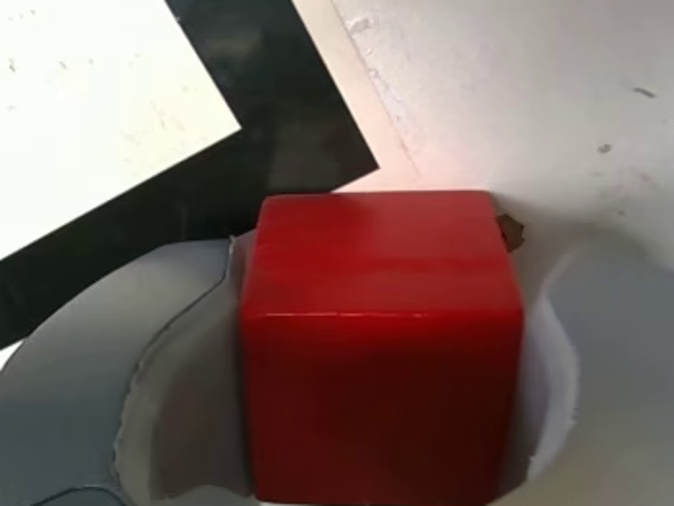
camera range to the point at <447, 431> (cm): 11.0
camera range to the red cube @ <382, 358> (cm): 10.5
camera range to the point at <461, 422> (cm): 10.9
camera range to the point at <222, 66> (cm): 13.0
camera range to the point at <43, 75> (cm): 13.0
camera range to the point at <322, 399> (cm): 10.8
